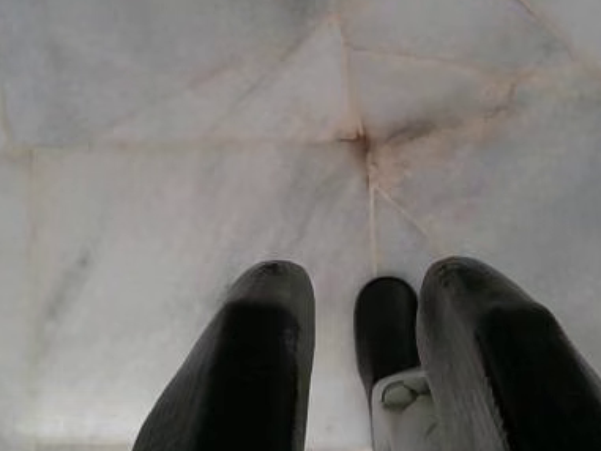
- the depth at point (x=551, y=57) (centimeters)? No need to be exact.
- 64cm
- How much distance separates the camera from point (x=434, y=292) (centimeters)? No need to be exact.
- 9cm
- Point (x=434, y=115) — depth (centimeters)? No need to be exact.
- 65cm
